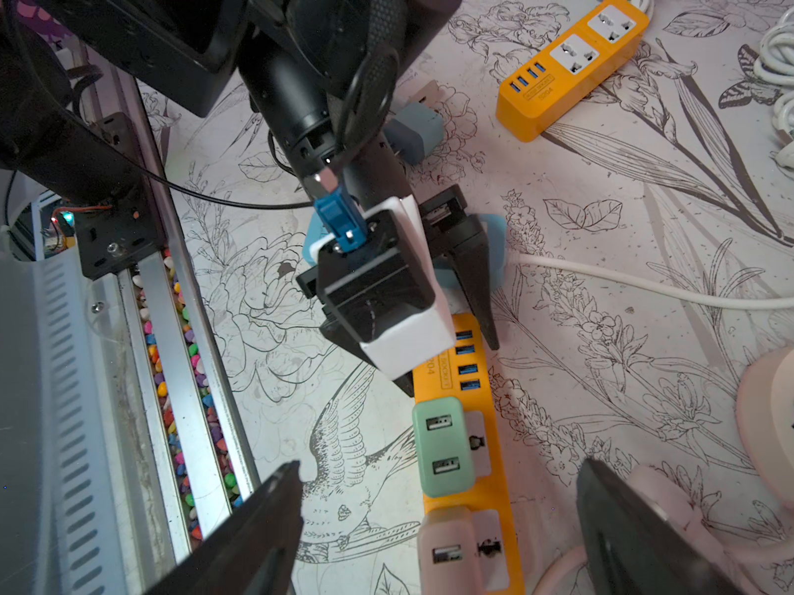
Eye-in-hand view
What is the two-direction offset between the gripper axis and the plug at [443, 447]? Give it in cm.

You'd move 0.1 centimetres right and 5.1 centimetres down.

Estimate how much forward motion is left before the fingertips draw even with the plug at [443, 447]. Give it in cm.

Looks like 5.5 centimetres.

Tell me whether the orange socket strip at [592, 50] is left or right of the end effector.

Right!

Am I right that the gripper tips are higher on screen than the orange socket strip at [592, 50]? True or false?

False.

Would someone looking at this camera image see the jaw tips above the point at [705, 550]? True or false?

True.

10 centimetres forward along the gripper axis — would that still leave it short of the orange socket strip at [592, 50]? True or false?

true

